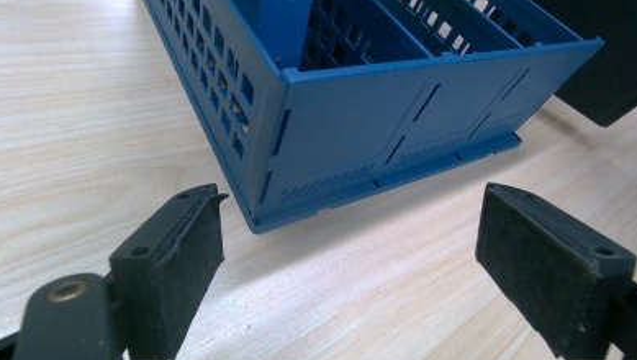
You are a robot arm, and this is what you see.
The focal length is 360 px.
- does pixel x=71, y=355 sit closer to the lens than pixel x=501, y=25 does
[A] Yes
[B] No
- [A]
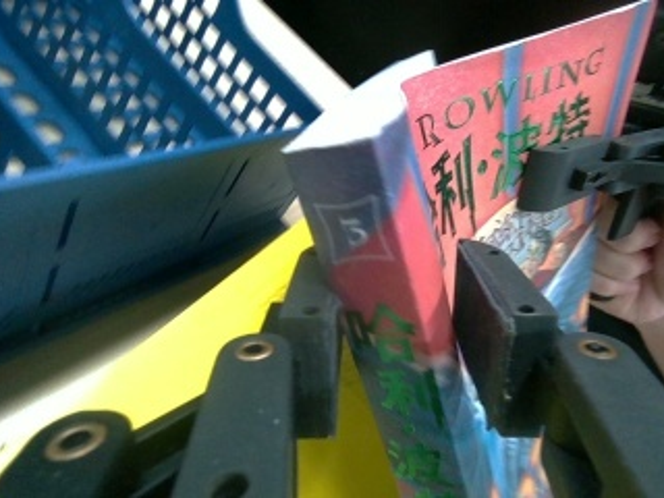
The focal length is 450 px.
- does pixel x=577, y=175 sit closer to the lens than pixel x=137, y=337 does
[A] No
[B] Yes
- [B]
